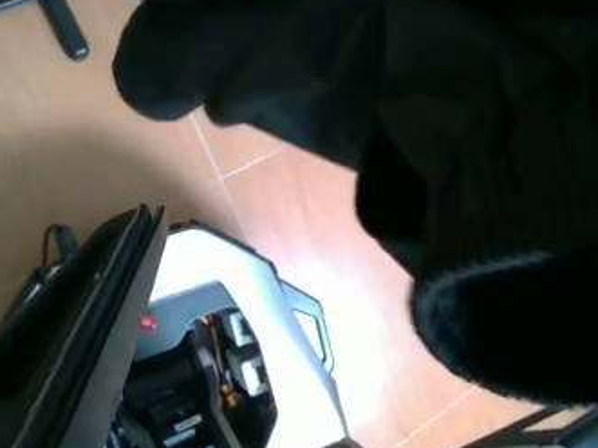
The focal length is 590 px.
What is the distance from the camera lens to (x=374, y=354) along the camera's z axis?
1.427 metres

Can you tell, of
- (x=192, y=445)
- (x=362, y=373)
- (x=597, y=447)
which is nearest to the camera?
(x=597, y=447)

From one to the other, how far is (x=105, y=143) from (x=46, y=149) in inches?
4.00

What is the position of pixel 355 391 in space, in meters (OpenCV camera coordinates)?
(0.139, 0.405, 1.406)

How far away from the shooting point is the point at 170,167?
1170mm

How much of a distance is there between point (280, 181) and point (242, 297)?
1.037 feet

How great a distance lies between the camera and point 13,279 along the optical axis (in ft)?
3.470

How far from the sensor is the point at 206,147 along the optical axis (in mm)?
1199

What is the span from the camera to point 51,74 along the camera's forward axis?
106.9 centimetres

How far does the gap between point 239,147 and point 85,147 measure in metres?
0.297

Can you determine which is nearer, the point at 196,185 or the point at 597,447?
the point at 597,447

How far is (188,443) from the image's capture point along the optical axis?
1.000 m

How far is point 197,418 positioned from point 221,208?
421 mm

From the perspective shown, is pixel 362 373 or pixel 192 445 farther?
pixel 362 373

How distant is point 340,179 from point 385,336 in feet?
1.345

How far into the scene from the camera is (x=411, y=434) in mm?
1507

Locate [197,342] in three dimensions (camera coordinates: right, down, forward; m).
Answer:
(-0.178, 0.212, 1.056)

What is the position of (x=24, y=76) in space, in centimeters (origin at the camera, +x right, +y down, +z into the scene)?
(-47.2, -25.5, 105.1)

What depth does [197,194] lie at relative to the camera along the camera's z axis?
1197 millimetres

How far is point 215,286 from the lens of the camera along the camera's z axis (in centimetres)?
103.9

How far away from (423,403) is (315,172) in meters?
0.686

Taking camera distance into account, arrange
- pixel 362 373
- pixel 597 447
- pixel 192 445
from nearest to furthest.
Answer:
pixel 597 447
pixel 192 445
pixel 362 373
